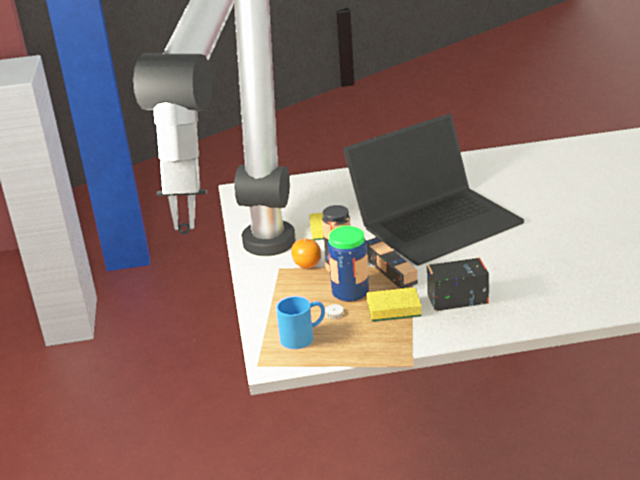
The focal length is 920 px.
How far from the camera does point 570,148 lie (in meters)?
2.588

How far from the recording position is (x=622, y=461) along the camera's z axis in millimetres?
2634

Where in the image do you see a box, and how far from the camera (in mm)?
(391, 264), 2058 mm

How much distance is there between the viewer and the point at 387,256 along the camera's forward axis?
208.8 cm

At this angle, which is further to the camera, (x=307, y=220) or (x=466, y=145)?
(x=466, y=145)

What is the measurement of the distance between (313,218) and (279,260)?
0.164 meters

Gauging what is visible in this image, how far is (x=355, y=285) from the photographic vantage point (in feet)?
6.509

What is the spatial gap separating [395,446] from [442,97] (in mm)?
2746

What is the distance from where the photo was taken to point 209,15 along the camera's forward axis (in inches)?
67.41

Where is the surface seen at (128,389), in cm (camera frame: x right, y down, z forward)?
(-63.7, 49.7, 307.6)

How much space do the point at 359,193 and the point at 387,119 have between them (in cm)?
267.2

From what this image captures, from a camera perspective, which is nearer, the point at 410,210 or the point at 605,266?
the point at 605,266

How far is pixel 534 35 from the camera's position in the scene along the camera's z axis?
585.2 centimetres

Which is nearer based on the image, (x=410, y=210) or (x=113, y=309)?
(x=410, y=210)

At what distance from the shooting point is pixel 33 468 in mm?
2782

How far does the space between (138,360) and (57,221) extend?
1.815ft

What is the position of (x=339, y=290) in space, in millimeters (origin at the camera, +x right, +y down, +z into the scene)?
(42, 109, 1997)

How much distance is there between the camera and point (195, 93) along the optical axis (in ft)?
5.222

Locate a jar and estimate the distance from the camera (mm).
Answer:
[348, 263], 1954 mm
